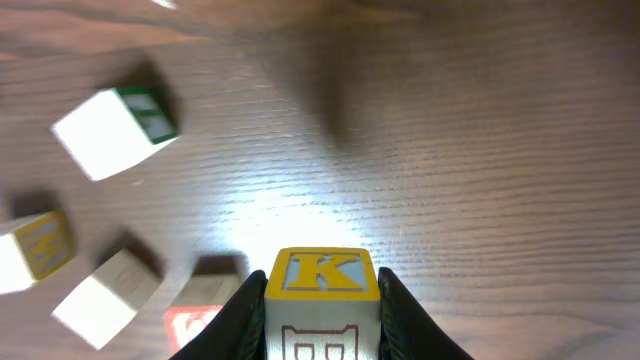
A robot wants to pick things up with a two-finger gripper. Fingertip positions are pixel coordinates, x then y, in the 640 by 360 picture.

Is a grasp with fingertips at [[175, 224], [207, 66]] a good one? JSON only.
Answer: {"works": false, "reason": "slips"}

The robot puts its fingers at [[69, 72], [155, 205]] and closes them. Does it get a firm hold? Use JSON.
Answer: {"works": true}

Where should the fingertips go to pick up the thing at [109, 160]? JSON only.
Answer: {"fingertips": [[123, 206], [157, 48]]}

